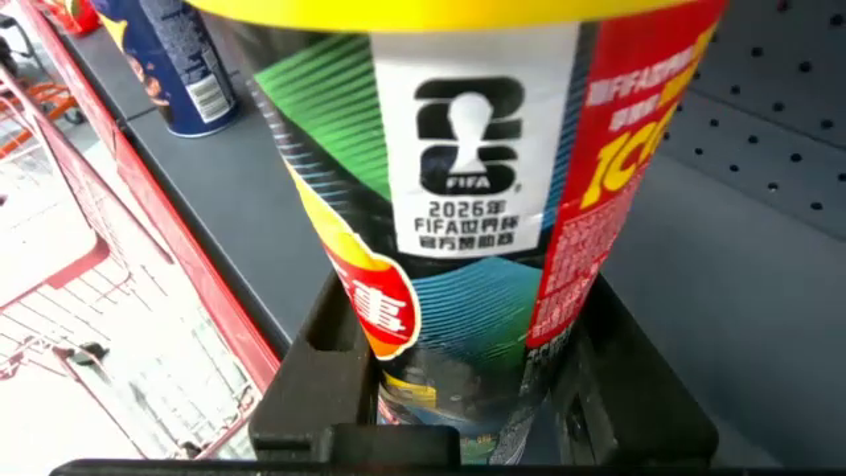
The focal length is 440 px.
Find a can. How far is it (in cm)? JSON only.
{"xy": [156, 28], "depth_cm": 30.1}
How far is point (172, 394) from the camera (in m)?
1.195
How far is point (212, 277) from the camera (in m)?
0.284
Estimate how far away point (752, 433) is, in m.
0.205
